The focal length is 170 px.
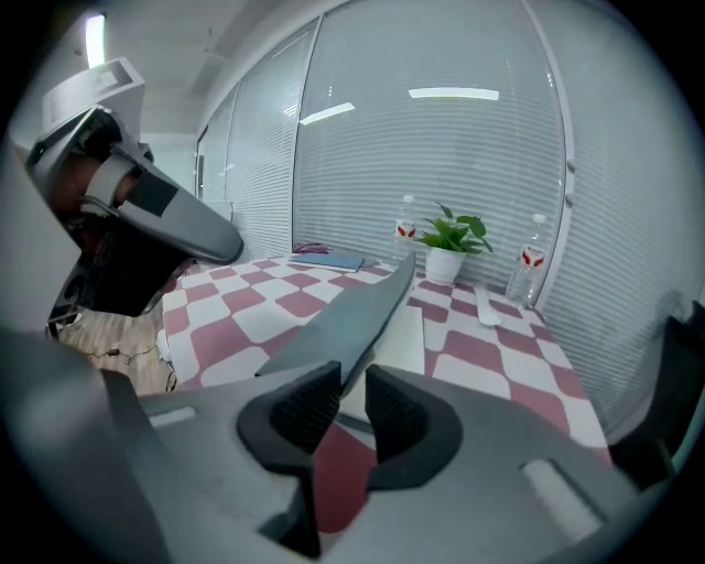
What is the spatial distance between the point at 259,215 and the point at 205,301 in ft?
3.210

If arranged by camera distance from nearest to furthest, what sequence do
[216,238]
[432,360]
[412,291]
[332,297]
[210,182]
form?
[216,238]
[432,360]
[332,297]
[412,291]
[210,182]

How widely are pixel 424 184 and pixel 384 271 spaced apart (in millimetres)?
314

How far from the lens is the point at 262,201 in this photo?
948 millimetres

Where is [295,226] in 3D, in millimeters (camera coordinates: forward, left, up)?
(835, 308, 288)

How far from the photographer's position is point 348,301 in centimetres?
25.7

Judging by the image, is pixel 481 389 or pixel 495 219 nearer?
pixel 481 389

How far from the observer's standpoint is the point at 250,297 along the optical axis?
27.4 centimetres

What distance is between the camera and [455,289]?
0.400m

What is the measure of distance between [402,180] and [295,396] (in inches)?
24.39

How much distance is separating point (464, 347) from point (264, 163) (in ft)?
4.196

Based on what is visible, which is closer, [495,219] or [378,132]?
[495,219]

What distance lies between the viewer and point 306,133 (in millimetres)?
646

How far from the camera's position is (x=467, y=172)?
0.388 m

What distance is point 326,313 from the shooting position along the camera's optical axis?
0.756 feet

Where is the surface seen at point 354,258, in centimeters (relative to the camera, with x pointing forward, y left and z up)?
(57.4, -0.2, 7.7)

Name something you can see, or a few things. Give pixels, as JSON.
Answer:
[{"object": "white page", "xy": [402, 337]}, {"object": "grey cover", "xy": [354, 308]}]

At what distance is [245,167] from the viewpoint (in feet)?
3.247
